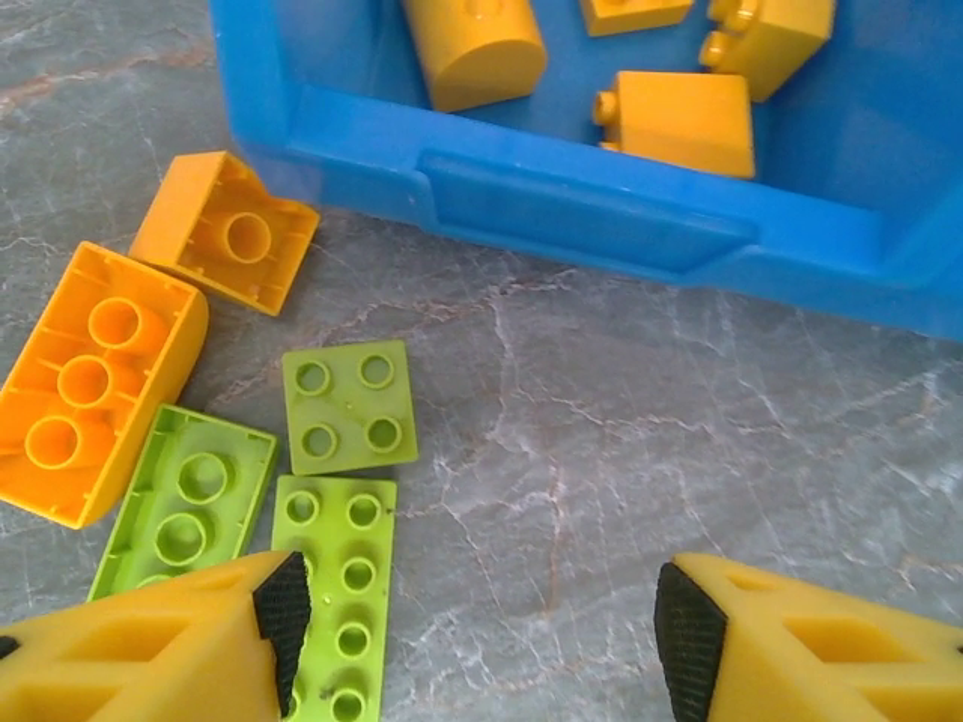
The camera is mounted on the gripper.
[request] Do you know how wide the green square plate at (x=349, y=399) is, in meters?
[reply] Maybe 0.032 meters.
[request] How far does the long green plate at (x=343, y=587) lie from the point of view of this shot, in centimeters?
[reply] That's 15.3 centimeters.
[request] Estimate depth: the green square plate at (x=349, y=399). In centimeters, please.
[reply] That's 15.0 centimeters.
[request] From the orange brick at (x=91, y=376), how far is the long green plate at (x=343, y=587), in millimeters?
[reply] I'd say 83 millimeters.
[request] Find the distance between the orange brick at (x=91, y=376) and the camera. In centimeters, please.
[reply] Estimated at 14.6 centimeters.
